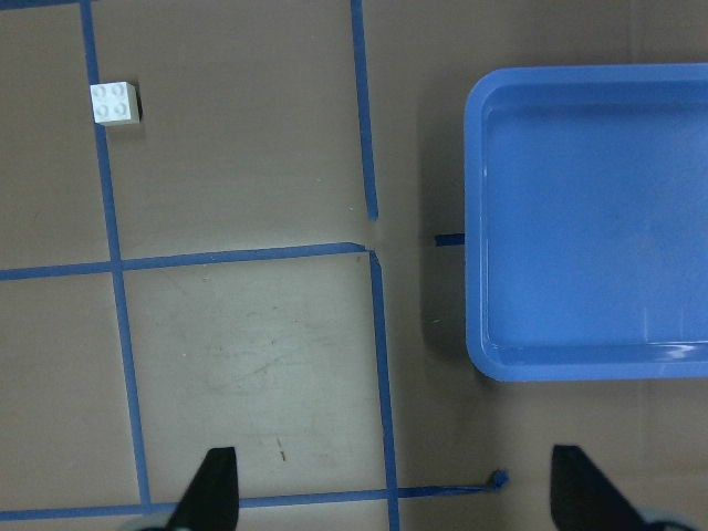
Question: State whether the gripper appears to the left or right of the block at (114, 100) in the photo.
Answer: Right.

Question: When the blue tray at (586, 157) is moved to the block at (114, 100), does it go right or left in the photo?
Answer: Left.

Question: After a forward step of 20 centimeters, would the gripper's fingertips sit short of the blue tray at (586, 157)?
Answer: Yes.

